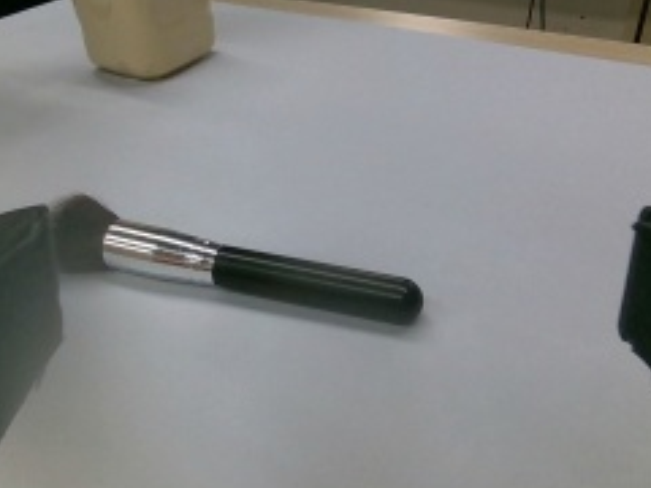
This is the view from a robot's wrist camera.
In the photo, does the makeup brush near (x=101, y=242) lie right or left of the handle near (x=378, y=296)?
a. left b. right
a. left
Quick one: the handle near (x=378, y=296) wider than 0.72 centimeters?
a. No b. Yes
b. Yes
